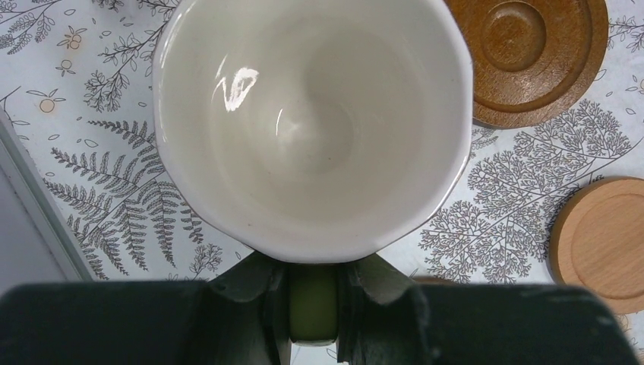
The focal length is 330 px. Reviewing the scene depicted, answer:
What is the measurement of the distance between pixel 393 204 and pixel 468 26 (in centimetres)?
15.6

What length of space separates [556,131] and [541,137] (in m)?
0.011

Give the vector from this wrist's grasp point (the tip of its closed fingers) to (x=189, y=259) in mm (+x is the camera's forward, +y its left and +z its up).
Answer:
(57, 83, -28)

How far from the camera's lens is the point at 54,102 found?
0.196 meters

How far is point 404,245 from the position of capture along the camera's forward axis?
211 millimetres

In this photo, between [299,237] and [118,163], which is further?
[118,163]

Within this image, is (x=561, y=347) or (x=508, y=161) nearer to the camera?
(x=561, y=347)

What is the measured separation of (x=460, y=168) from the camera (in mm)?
87

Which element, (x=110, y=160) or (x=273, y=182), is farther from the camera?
(x=110, y=160)

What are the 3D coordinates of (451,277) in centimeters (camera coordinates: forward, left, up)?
(21.3, -8.4, -6.0)

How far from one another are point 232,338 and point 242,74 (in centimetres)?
8.1

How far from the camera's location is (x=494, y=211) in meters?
0.211

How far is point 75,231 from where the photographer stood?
202mm

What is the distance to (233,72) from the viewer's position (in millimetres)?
99

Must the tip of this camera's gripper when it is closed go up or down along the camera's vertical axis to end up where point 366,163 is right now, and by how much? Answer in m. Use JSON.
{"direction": "up", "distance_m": 0.026}

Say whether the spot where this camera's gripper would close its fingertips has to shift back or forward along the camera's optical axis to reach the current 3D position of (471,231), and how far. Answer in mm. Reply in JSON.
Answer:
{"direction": "forward", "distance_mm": 62}

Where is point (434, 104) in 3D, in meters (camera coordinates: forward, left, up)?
(0.093, -0.032, 0.023)

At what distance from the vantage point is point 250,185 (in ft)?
0.336

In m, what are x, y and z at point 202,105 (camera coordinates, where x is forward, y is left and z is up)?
(0.093, 0.035, 0.023)

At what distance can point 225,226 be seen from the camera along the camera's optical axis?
8.4 cm

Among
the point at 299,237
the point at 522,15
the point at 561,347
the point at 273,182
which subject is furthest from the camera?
the point at 522,15

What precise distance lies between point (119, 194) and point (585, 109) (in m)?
0.300

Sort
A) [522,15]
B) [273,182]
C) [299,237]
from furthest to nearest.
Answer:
[522,15] > [273,182] > [299,237]

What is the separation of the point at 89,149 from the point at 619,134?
1.105 ft

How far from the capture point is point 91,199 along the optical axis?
201mm

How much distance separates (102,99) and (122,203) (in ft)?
0.212

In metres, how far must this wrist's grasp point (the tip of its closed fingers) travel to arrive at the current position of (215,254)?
0.091
